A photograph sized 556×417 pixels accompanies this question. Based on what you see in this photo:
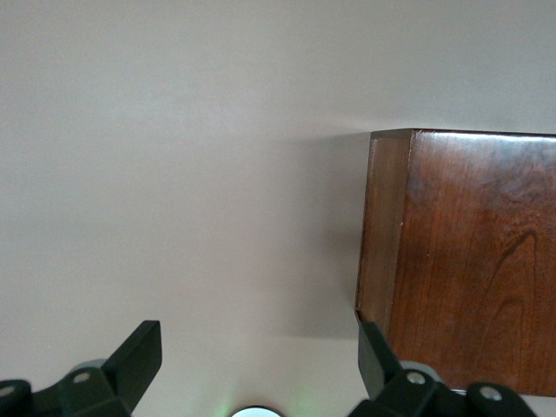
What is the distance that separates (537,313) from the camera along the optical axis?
1.404 feet

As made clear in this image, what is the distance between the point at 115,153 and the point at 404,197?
1.677ft

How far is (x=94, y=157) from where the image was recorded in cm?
62.4

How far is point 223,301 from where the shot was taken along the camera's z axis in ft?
2.207

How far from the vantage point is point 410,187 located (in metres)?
0.401

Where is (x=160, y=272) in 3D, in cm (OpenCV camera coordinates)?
(-23.9, 11.9, 66.5)

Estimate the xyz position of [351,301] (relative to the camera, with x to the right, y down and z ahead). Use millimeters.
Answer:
(139, 176, 662)

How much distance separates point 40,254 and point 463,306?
29.68 inches

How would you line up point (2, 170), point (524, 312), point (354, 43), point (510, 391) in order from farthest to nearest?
point (2, 170), point (354, 43), point (524, 312), point (510, 391)

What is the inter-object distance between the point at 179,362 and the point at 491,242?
62.2 centimetres

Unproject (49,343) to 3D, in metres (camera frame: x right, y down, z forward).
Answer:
(-0.491, 0.278, 0.707)

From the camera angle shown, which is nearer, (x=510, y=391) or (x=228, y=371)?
(x=510, y=391)

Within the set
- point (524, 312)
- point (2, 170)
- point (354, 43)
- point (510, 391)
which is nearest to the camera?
point (510, 391)

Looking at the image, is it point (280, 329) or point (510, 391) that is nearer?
point (510, 391)

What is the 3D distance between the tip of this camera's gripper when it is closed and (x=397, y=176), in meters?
0.334

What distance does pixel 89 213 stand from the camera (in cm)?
64.6

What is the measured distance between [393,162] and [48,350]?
2.572ft

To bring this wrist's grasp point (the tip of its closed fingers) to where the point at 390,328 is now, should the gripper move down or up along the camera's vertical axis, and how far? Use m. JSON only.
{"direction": "down", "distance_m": 0.091}

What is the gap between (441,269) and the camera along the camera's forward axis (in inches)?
16.55

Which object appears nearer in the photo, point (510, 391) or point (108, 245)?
point (510, 391)

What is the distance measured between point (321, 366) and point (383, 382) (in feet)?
2.082

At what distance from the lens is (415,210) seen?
1.334ft

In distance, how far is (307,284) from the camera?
65.8 centimetres

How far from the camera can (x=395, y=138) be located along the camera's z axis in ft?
1.474

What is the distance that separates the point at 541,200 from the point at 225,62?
509mm

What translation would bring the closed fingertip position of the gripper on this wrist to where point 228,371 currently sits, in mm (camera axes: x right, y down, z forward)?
(-101, 272, 540)

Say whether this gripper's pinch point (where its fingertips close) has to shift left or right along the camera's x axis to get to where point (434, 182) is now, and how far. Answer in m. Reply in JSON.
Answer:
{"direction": "right", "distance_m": 0.193}
